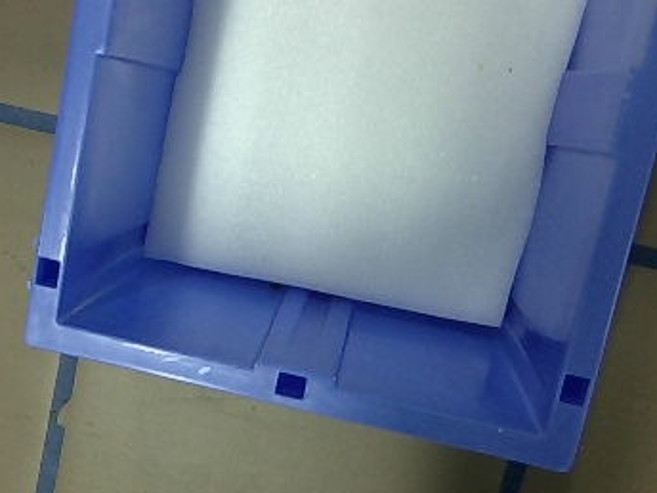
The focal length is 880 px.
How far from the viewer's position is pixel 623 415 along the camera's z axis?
448mm

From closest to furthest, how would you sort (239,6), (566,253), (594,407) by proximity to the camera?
1. (566,253)
2. (239,6)
3. (594,407)

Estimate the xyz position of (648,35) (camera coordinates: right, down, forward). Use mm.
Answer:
(103, -69, 295)

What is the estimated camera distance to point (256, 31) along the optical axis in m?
0.400

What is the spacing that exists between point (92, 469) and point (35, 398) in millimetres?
50

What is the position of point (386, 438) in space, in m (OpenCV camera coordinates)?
(0.030, 0.099, 0.458)

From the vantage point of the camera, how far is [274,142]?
40.7 centimetres

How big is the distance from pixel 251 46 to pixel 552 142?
140 mm

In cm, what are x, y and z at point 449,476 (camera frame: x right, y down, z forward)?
(6.2, 11.8, 45.9)

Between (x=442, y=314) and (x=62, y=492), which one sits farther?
(x=62, y=492)

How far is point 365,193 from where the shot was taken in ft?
1.343

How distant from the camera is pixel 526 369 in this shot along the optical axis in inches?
13.97

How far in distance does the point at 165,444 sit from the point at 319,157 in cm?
17.9

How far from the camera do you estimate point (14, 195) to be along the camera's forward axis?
0.452 m

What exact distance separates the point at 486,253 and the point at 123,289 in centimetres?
16.5

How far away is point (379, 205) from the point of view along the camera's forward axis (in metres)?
0.410

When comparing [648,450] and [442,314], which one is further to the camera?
[648,450]

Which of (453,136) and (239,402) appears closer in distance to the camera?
(453,136)

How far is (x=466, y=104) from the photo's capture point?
0.402 m

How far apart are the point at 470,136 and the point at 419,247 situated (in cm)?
5.5

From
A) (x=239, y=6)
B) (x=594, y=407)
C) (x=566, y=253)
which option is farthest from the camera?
(x=594, y=407)

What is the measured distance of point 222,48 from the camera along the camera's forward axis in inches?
15.82

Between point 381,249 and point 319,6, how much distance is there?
11.4 centimetres
